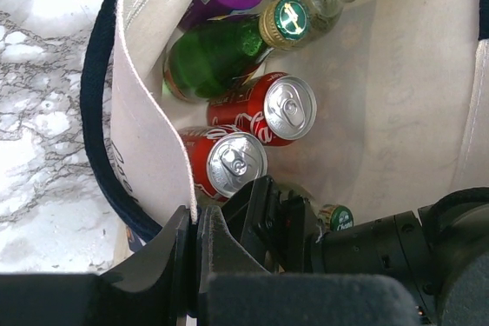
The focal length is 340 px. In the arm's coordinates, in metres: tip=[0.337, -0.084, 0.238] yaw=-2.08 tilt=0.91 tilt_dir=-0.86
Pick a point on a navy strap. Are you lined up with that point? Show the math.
Navy strap: at (136, 219)
Spot straight below the gripper: (121, 182)
Offset right in the image ≈ -0.019 m, after correcting for the viewing angle (in raw pixels, the point is right of the landing spot)
Offset up in the image ≈ -0.006 m
Image right, in the arm's axes = (cos(yaw), sin(yaw)) = (cos(-2.08), sin(-2.08)) = (-0.487, -0.873)
Image up, in the arm's axes = (-sin(yaw), cos(yaw)) = (0.873, -0.487)
Move = offset right × image right + offset up × image up = -0.019 × (-0.487, -0.873) + (-0.006) × (0.873, -0.487) = (0.004, 0.020) m
New position = tip + move = (0.337, -0.084) + (0.004, 0.020) = (0.341, -0.064) m
Distance to move = √(0.004² + 0.020²) = 0.02040 m
Lined up (within 0.02 m)? 0.02040 ≥ 0.02, so no
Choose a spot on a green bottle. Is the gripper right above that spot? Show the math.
Green bottle: at (217, 56)
Spot straight below the gripper: (121, 182)
Offset right in the image ≈ 0.054 m
Offset up in the image ≈ 0.101 m
Image right, in the arm's axes = (cos(yaw), sin(yaw)) = (cos(-2.08), sin(-2.08)) = (-0.487, -0.873)
Image up, in the arm's axes = (-sin(yaw), cos(yaw)) = (0.873, -0.487)
Move = offset right × image right + offset up × image up = 0.054 × (-0.487, -0.873) + 0.101 × (0.873, -0.487) = (0.062, -0.096) m
New position = tip + move = (0.337, -0.084) + (0.062, -0.096) = (0.399, -0.180) m
Distance to move = √(0.062² + (-0.096)²) = 0.114 m
Lined up (within 0.02 m)? 0.114 ≥ 0.02, so no
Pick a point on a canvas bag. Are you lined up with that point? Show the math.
Canvas bag: at (395, 141)
Spot straight below the gripper: (121, 182)
Offset right in the image ≈ 0.194 m
Offset up in the image ≈ 0.038 m
Image right, in the arm's axes = (cos(yaw), sin(yaw)) = (cos(-2.08), sin(-2.08)) = (-0.487, -0.873)
Image up, in the arm's axes = (-sin(yaw), cos(yaw)) = (0.873, -0.487)
Move = offset right × image right + offset up × image up = 0.194 × (-0.487, -0.873) + 0.038 × (0.873, -0.487) = (-0.061, -0.188) m
New position = tip + move = (0.337, -0.084) + (-0.061, -0.188) = (0.276, -0.272) m
Distance to move = √((-0.061)² + (-0.188)²) = 0.198 m
Lined up (within 0.02 m)? 0.198 ≥ 0.02, so no
